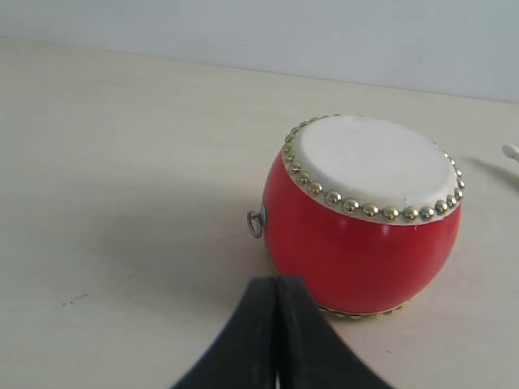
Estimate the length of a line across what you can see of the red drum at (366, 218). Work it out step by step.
Actual size: about 13.1 cm
Edges: (270, 172), (447, 257)
Size in the image = sqrt((447 - 270)^2 + (257 - 172)^2) = 196 px
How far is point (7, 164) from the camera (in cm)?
41.6
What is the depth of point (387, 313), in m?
0.336
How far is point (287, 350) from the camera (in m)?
0.086
